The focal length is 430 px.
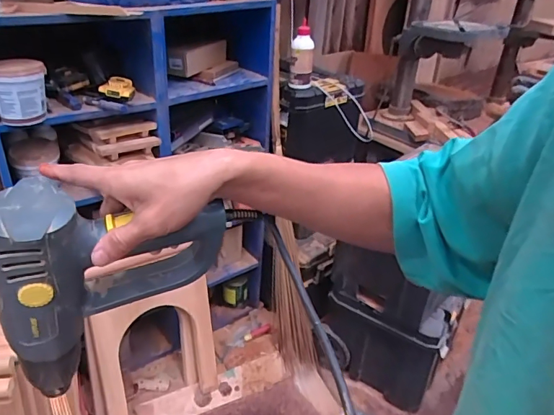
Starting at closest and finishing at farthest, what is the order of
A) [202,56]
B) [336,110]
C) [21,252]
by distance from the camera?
1. [21,252]
2. [202,56]
3. [336,110]

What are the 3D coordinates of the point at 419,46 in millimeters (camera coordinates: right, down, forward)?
(496, -581, 1615)

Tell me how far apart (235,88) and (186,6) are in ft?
0.920

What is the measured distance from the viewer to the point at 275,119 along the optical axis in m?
1.407

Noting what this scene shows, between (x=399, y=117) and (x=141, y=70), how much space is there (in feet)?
3.565

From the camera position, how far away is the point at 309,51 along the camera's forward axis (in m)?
1.295

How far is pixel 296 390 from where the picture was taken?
5.145ft

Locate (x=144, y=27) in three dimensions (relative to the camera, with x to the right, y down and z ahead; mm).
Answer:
(-327, -448, 1009)

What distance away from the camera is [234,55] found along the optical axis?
1366 millimetres

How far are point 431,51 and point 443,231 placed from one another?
1.367 m

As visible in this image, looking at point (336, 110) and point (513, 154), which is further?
point (336, 110)

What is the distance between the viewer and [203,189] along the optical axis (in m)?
0.342

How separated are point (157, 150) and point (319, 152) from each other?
60.6cm

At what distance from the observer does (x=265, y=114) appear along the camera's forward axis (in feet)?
4.739

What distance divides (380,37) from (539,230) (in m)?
1.893

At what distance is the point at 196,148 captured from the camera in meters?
1.411

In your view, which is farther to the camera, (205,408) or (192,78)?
(205,408)

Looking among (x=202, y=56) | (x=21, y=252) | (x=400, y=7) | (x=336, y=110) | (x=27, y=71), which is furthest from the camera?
(x=400, y=7)

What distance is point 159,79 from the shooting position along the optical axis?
1.176m

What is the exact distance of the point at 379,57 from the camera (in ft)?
6.436

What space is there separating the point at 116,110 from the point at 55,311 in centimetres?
77.9

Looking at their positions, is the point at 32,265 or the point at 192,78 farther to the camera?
the point at 192,78

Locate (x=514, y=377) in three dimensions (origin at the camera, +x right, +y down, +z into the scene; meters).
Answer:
(0.129, 0.094, 0.276)
